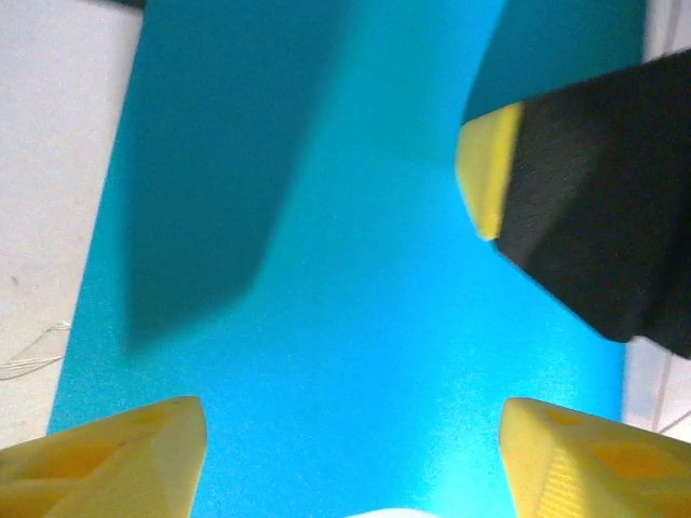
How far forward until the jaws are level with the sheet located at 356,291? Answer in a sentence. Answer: The fingertips would draw even with the sheet located at 356,291 after a forward move of 4.4 cm.
